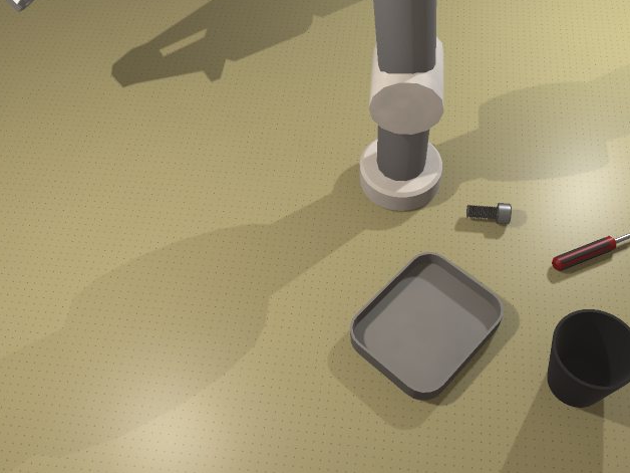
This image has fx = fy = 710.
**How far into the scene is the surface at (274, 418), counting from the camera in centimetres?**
That's 72 centimeters.

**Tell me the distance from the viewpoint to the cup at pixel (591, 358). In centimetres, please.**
Its depth is about 73 centimeters.

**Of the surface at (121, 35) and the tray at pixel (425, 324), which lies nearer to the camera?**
The tray at pixel (425, 324) is nearer the lens.

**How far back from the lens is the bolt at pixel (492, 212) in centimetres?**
Roughly 83 centimeters from the viewpoint.

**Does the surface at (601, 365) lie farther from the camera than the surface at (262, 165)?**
No.

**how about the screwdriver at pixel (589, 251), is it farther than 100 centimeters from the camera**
No.

